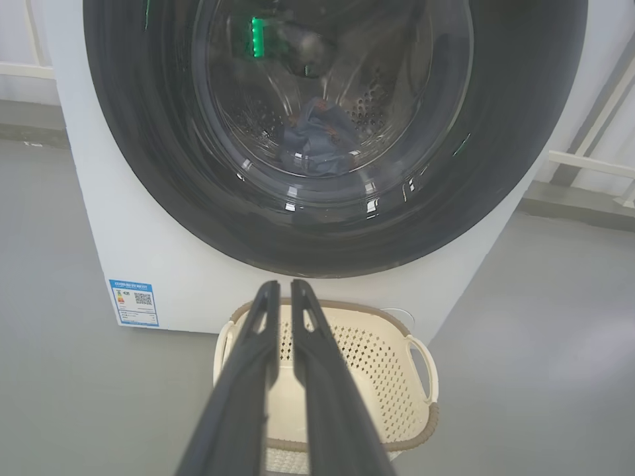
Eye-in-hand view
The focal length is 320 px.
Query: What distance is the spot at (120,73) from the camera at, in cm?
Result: Approximately 29.6 cm
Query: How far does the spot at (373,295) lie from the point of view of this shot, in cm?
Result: Approximately 56.9 cm
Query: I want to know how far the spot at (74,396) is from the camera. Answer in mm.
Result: Approximately 442 mm
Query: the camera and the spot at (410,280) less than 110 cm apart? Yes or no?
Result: Yes
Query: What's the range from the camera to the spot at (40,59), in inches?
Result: Approximately 32.1 in
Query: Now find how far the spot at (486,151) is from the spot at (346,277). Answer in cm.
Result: Approximately 24.5 cm
